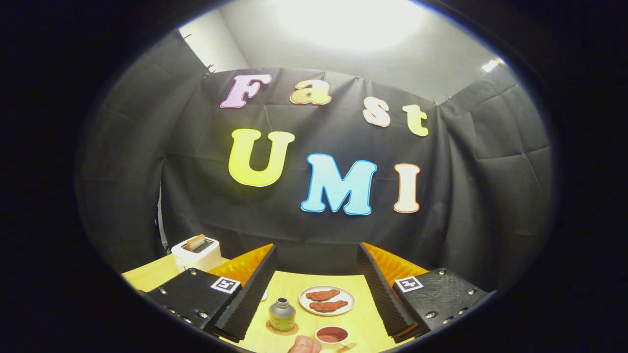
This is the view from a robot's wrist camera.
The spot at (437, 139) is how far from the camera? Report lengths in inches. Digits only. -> 29
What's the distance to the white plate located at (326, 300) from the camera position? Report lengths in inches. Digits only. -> 16
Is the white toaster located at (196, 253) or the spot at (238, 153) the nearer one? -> white toaster located at (196, 253)
